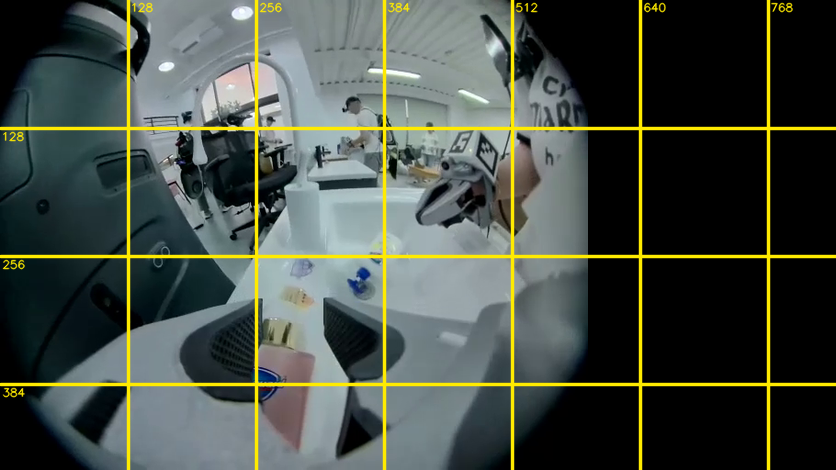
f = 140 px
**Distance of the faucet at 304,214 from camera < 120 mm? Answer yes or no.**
No

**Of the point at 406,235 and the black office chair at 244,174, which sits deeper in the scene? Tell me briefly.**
It's the black office chair at 244,174.

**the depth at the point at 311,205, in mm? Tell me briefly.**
It's 210 mm away.

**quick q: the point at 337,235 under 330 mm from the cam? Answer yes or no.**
No

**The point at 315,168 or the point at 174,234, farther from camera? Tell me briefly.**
The point at 315,168 is farther.

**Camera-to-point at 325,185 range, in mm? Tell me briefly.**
Depth: 831 mm.

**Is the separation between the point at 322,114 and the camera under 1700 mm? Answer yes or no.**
No

